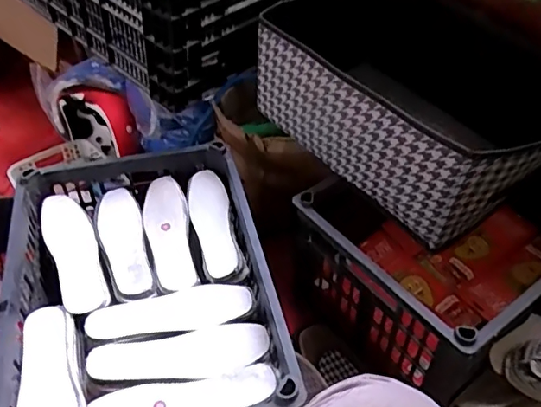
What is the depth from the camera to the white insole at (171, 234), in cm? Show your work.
Edge pixels: (159, 177), (178, 290)
Real size parallel to the image plane ≈ 18.0 cm
Size in pixels = √((178 − 159)² + (290 − 177)²) = 115 px
Focal length ≈ 530 px
Depth = focal length × real size / size in pixels = 530 × 18.0 / 115 = 83.0 cm
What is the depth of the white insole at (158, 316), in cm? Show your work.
Edge pixels: (84, 332), (252, 295)
Real size parallel to the image plane ≈ 23.7 cm
Size in pixels = √((252 − 84)² + (332 − 295)²) = 172 px
Depth = focal length × real size / size in pixels = 530 × 23.7 / 172 = 73.0 cm
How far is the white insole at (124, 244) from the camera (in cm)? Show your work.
Edge pixels: (112, 189), (133, 299)
Real size parallel to the image plane ≈ 17.3 cm
Size in pixels = √((133 − 112)² + (299 − 189)²) = 112 px
Depth = focal length × real size / size in pixels = 530 × 17.3 / 112 = 81.9 cm
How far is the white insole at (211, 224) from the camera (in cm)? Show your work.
Edge pixels: (202, 170), (223, 278)
Real size parallel to the image plane ≈ 17.5 cm
Size in pixels = √((223 − 202)² + (278 − 170)²) = 110 px
Depth = focal length × real size / size in pixels = 530 × 17.5 / 110 = 84.3 cm
